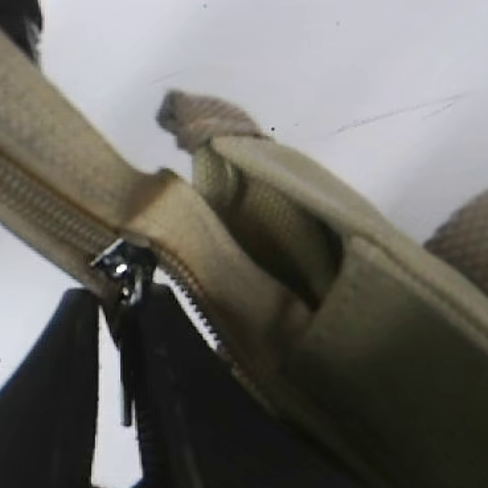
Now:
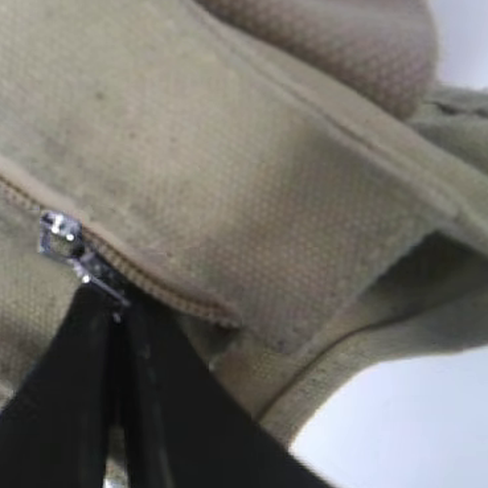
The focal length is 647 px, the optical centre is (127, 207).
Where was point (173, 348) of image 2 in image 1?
on the gripper
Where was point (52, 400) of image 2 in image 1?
on the gripper
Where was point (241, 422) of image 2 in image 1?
on the gripper
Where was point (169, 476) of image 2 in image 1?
on the gripper
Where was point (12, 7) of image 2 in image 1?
out of view
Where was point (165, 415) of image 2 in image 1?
on the gripper
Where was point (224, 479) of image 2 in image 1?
on the gripper
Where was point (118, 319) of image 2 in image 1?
on the gripper
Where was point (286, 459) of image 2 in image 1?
on the gripper
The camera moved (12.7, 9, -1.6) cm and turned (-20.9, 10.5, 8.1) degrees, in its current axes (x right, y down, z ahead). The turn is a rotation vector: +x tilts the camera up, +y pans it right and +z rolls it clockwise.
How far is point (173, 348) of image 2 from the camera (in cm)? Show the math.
Same point in image 1: it moves with the camera, so can't triangulate
Depth by eye ~ 9.4 cm
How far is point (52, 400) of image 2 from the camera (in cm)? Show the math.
Same point in image 1: it moves with the camera, so can't triangulate
Depth by eye ~ 8.2 cm
